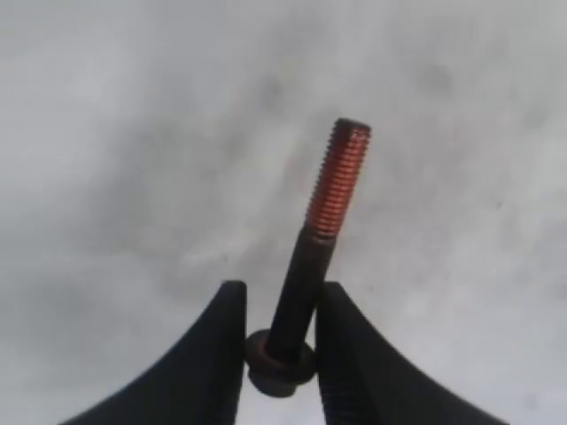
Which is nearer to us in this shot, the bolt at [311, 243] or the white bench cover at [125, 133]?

the bolt

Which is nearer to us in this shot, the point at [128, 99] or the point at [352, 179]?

the point at [352, 179]

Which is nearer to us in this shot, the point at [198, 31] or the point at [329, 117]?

the point at [198, 31]

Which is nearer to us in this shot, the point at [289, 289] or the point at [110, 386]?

the point at [289, 289]

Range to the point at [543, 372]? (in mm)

256 mm

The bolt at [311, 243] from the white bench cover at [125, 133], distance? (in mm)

62 mm

